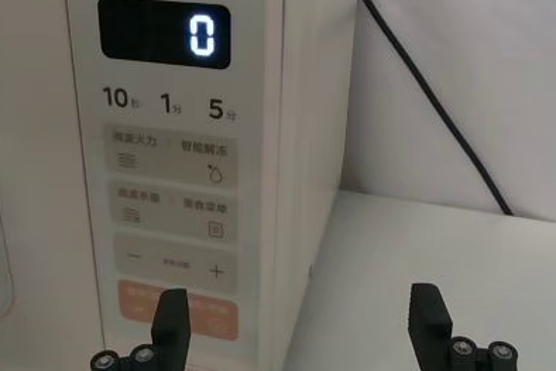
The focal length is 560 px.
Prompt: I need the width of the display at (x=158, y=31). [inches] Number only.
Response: 0.9

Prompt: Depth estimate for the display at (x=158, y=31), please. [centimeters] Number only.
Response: 20.6

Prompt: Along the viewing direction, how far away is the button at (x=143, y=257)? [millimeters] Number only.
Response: 247

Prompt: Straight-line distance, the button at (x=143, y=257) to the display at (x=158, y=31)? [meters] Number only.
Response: 0.104

